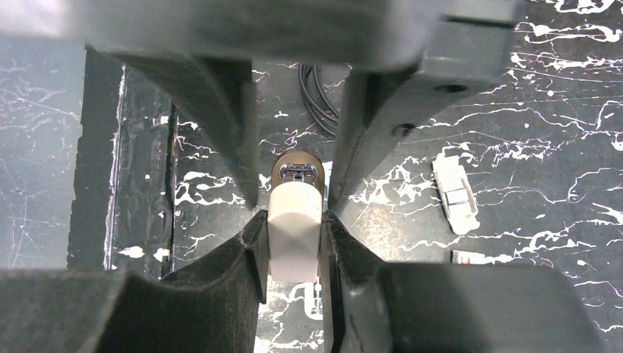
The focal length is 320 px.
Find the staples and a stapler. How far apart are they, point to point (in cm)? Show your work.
Staples: pixel (455, 195), depth ≈ 34.3 cm
Stapler: pixel (294, 235), depth ≈ 13.0 cm
Difference in the image plane ≈ 16.3 cm
Depth difference = 34.3 − 13.0 = 21.3 cm
Straight-line distance = √(difference in the image plane² + depth difference²) = √(16.3² + 21.3²) = 26.8 cm
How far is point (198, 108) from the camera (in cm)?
10.0
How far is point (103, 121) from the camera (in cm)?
40.5
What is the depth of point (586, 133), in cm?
35.2
